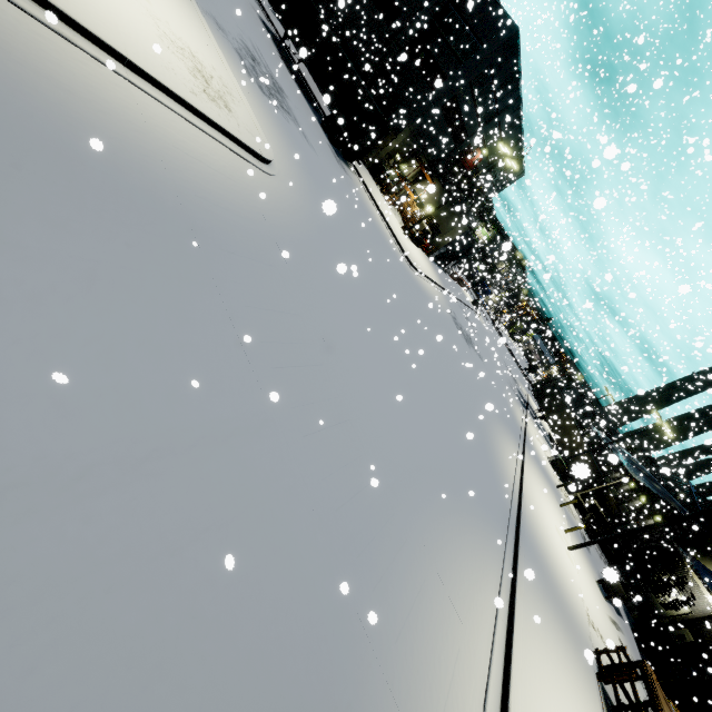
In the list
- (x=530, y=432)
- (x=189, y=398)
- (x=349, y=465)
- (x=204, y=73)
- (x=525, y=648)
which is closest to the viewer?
(x=189, y=398)

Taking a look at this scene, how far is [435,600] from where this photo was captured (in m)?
7.30

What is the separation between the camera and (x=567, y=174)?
28.9 ft

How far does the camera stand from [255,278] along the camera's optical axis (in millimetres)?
7918

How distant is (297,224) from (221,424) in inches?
337

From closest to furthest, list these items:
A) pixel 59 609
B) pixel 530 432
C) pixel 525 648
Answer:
pixel 59 609 → pixel 525 648 → pixel 530 432

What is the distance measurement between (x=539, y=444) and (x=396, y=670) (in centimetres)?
3353

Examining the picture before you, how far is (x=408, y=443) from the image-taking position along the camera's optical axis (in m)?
10.2

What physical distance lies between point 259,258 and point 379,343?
17.7ft

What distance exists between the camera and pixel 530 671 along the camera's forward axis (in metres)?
8.54

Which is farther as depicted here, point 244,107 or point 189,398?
point 244,107

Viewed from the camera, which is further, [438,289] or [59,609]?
[438,289]

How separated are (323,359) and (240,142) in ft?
24.4

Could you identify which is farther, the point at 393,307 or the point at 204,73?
the point at 393,307

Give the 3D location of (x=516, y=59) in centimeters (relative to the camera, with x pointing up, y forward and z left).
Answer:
(2495, 2995, -1353)

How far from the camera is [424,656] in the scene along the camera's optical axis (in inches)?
243

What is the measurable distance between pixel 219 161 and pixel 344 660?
429 inches

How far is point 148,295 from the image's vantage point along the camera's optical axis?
524 centimetres

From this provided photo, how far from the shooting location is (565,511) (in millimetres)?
27469

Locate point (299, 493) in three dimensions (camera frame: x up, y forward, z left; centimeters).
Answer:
(-220, 569, 90)

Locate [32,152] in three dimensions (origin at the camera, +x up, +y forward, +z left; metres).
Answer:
(2.77, 4.86, 4.41)

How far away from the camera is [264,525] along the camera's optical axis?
485cm

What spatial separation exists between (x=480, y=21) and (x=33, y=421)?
3926 centimetres
